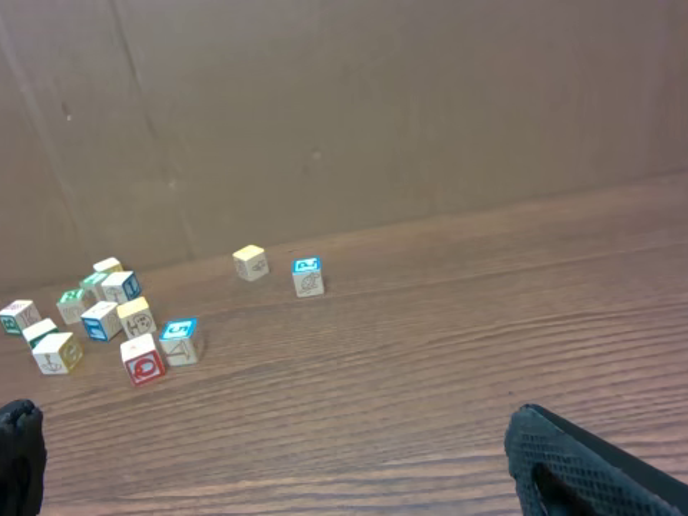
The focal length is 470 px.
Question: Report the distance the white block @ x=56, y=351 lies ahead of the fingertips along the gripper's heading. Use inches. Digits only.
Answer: 11.7

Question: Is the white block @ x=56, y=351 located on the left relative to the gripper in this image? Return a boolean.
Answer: true

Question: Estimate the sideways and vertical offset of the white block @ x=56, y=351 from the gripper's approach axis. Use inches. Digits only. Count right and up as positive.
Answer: [-8.9, -7.9]

